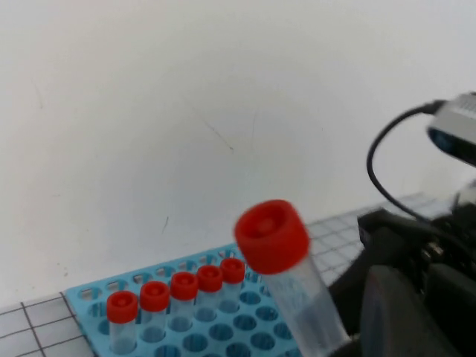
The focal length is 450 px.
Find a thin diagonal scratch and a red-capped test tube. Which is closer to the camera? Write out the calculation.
Thin diagonal scratch: pixel (186, 100), depth ≈ 60.8 cm
Red-capped test tube: pixel (123, 304), depth ≈ 44.2 cm
Compare the depths: 44.2 < 60.8
Answer: red-capped test tube
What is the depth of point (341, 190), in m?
0.887
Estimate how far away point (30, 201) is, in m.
0.541
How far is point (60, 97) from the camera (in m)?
0.513
